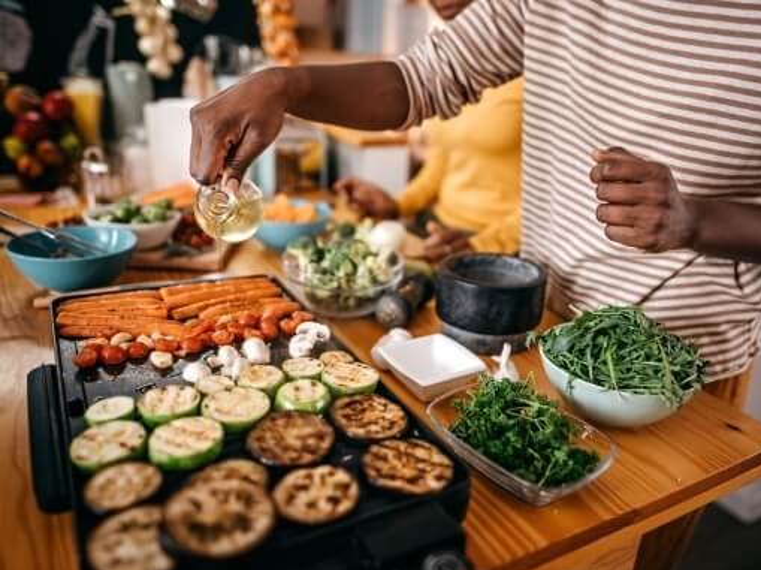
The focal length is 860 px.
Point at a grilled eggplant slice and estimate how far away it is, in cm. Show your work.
Position in the image: (220, 518)
Edges: (166, 522), (274, 513)
Apparent span = sqrt((274 - 166)^2 + (522 - 513)^2) = 108 px
True span: about 9.2 cm
Depth = focal length * true span / apparent span = 860 * 9.2 / 108 = 73.3 cm
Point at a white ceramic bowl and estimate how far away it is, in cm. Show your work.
Position in the image: (607, 400)
Edges: (544, 371), (667, 416)
Apparent span = sqrt((667 - 544)^2 + (416 - 371)^2) = 131 px
True span: about 14.1 cm
Depth = focal length * true span / apparent span = 860 * 14.1 / 131 = 92.6 cm
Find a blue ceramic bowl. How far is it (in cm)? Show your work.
Position in the image: (74, 265)
Edges: (14, 264), (132, 252)
Apparent span = sqrt((132 - 14)^2 + (264 - 252)^2) = 119 px
True span: about 16.7 cm
Depth = focal length * true span / apparent span = 860 * 16.7 / 119 = 120.7 cm
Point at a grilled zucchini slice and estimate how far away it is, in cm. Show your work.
Position in the image: (121, 486)
Edges: (84, 498), (162, 473)
Apparent span = sqrt((162 - 84)^2 + (498 - 473)^2) = 82 px
True span: about 7.3 cm
Depth = focal length * true span / apparent span = 860 * 7.3 / 82 = 76.6 cm
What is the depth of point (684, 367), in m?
0.95
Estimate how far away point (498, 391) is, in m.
0.92
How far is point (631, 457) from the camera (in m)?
0.92
